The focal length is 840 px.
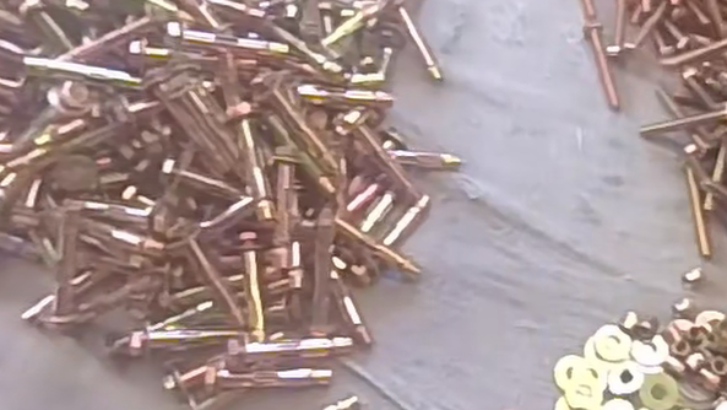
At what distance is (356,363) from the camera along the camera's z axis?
19.36 inches

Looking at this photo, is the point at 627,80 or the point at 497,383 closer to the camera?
the point at 497,383

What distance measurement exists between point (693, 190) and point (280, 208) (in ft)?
0.83

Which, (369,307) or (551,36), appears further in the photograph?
(551,36)

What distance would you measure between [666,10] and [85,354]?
418mm

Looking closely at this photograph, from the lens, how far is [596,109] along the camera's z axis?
1.775 ft

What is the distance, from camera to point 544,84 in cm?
55.3

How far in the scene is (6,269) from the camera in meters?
0.54

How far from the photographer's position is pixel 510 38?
57.3 cm

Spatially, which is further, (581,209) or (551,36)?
(551,36)

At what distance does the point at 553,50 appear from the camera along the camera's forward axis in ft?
1.84

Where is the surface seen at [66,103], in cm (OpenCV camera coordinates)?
(-15.8, -5.5, 49.4)

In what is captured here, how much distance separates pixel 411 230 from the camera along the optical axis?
0.52 m

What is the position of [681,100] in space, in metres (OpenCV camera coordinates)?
(0.208, -0.069, 0.530)

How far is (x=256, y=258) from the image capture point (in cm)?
50.3

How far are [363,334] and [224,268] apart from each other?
0.291ft

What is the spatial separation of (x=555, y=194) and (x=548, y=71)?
90mm

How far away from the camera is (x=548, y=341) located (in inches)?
19.04

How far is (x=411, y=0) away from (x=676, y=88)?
19.3 cm

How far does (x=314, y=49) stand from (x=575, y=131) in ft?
0.57

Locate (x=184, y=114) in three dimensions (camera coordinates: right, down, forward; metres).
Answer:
(-0.096, -0.050, 0.489)
